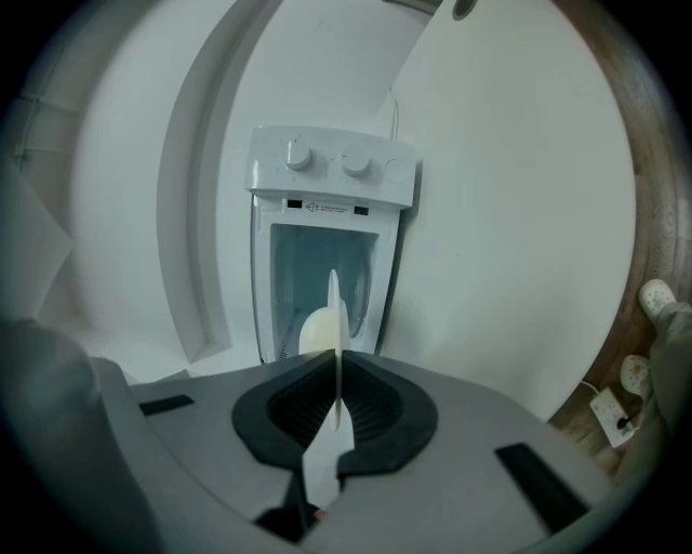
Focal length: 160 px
Comparing the spot at pixel (384, 344) and the spot at pixel (396, 147), the more distant object is the spot at pixel (384, 344).
The spot at pixel (443, 329) lies at a distance from the spot at pixel (396, 147) of about 248 mm.
The estimated depth of the spot at pixel (237, 334) from the camera is 654 mm.
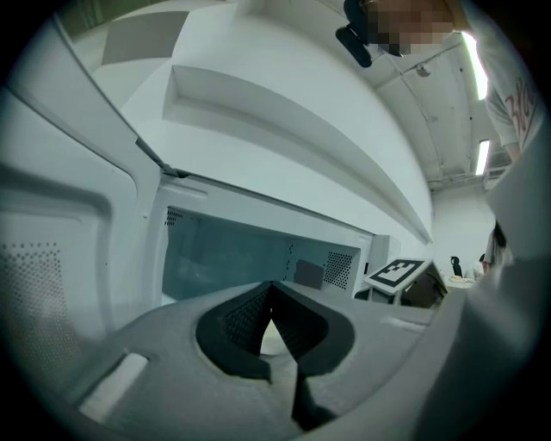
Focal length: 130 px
Comparing the spot at pixel (369, 196) and the spot at pixel (281, 186), the more distant object is the spot at pixel (369, 196).
The spot at pixel (297, 229) lies at a distance from the spot at pixel (216, 166) of about 416 mm.
The estimated depth of the spot at pixel (297, 229) from the camera is 145 mm.
